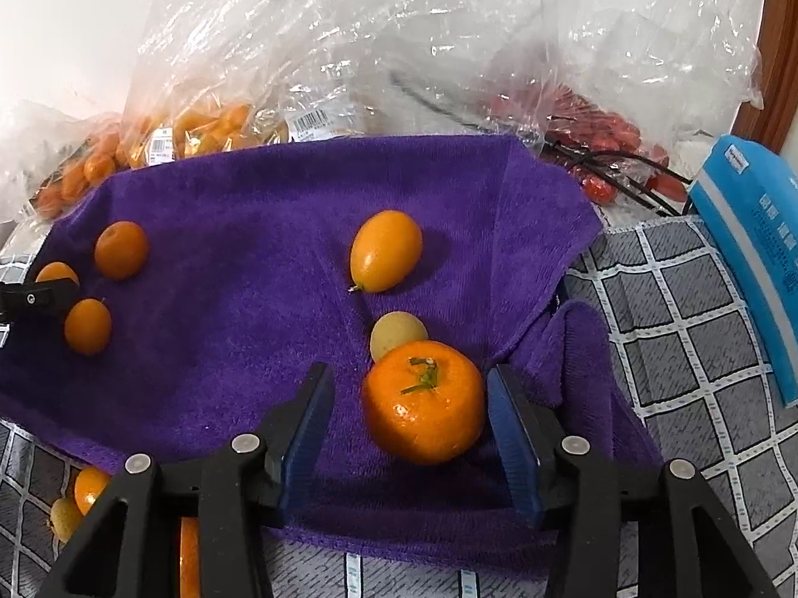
Jaw opening for the stemmed tangerine at (424, 402)? Report lengths in inches. Reply in plain English.
Maybe 1.5 inches.
Which of the two, the stemmed tangerine at (424, 402) or the kumquat at (384, 250), is further from the camera? Reply in plain English.
The kumquat is farther.
How far into the scene is the checked cover at (678, 320), counting from the camera? Report lengths in inches. Reply in plain English.
The depth is 6.3 inches.
need distance the kumquat at (384, 250) to the checked cover at (678, 320)
Report lengths in inches. Reply in plain English.
approx 6.1 inches
